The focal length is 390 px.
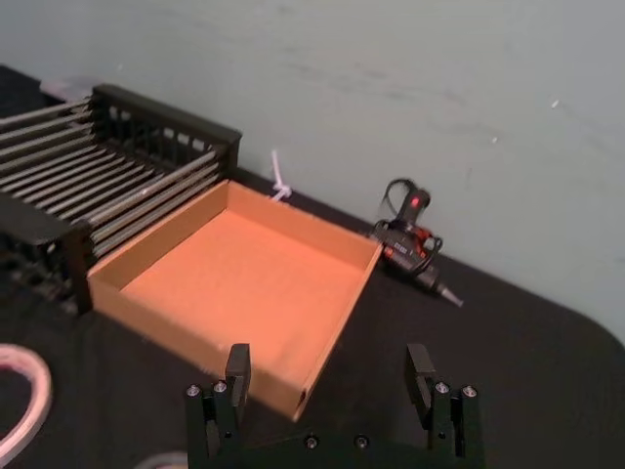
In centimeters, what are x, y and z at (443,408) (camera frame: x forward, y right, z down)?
(14.7, 5.0, 6.5)

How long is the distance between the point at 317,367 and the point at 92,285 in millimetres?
192

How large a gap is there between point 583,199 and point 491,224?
9.7cm

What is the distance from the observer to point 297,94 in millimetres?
490

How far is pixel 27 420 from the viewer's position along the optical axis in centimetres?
23.4

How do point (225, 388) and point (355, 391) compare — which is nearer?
point (225, 388)

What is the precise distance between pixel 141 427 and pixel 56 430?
5.1 centimetres

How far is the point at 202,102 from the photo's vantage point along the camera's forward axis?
1.826 ft

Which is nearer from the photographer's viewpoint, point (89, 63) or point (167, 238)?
point (167, 238)

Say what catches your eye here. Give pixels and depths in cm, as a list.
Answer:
- white tape (20,400): 25.4 cm
- brown box (161,235): 37.1 cm

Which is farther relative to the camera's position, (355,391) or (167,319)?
(355,391)

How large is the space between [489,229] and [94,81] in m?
0.616

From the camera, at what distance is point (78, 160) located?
0.477 meters

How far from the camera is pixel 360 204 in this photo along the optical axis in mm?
529

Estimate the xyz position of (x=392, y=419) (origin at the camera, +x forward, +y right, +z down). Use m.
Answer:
(0.297, 0.060, 0.139)

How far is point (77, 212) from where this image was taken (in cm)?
39.9

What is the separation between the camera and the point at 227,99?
0.537m

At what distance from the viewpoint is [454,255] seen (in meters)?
0.508
